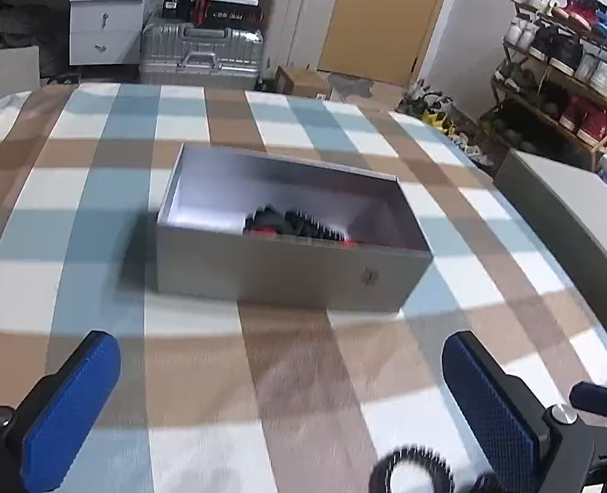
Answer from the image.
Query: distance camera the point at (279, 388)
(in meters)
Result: Roughly 0.22 meters.
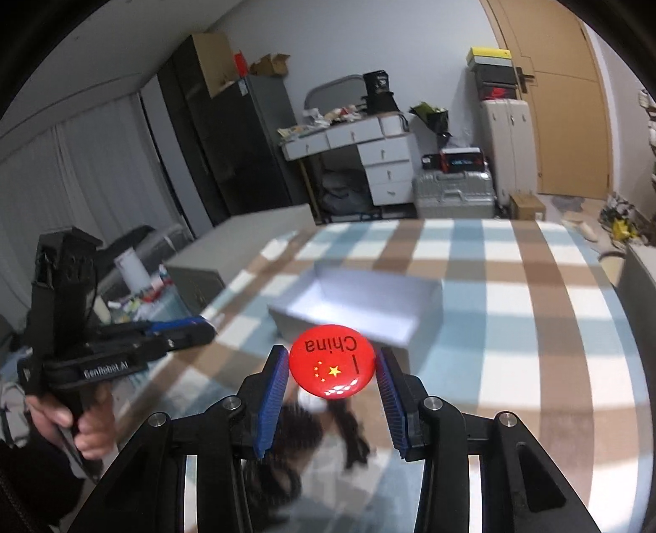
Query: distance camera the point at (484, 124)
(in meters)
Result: Roughly 1.29 meters.
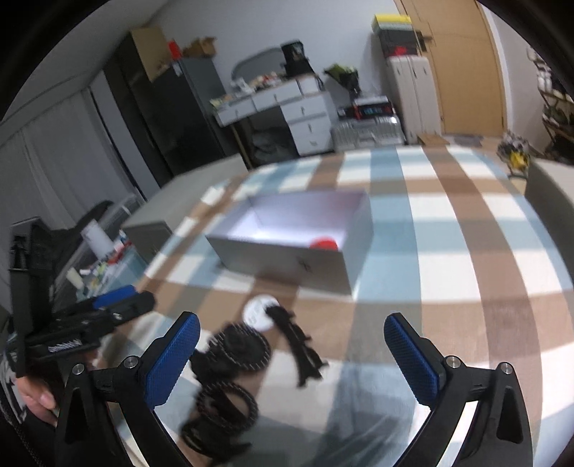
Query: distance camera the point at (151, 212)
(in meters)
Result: Roughly 0.57 meters.
